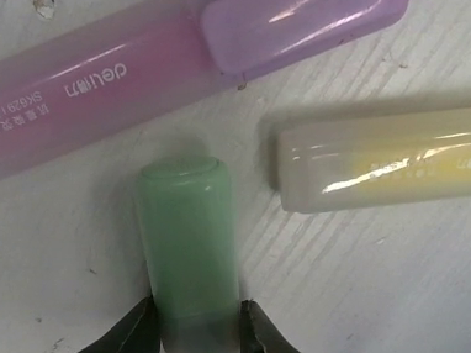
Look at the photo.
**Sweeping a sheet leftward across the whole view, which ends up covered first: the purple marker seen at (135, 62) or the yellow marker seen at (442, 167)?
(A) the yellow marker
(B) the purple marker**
(A)

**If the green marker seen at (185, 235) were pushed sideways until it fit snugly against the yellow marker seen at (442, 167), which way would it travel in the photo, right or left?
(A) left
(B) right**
(B)

